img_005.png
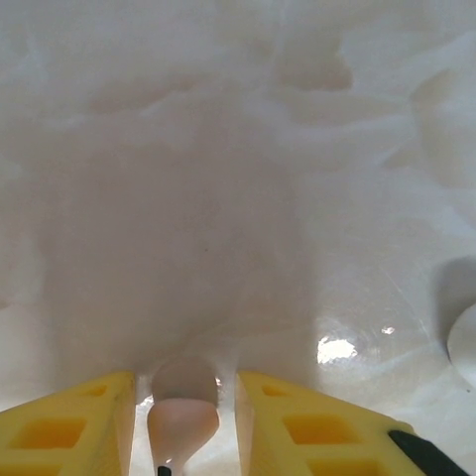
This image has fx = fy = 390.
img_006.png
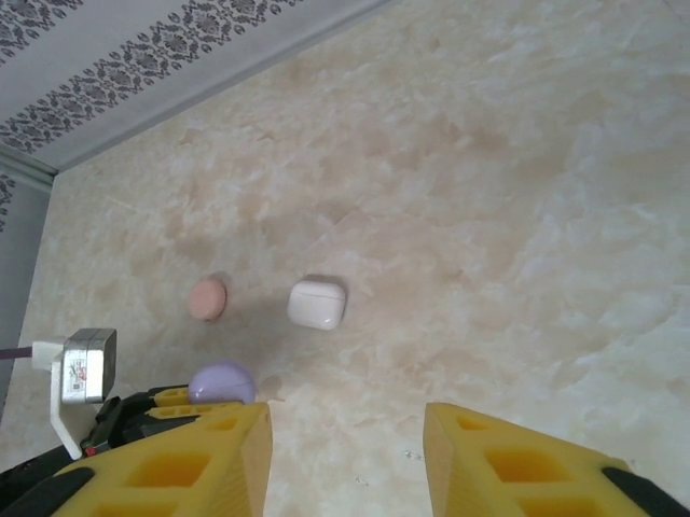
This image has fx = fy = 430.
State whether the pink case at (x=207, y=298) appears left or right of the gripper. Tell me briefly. Left, I think.
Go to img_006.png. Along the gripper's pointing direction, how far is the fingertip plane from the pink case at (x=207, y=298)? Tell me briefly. Close to 13.7 inches.
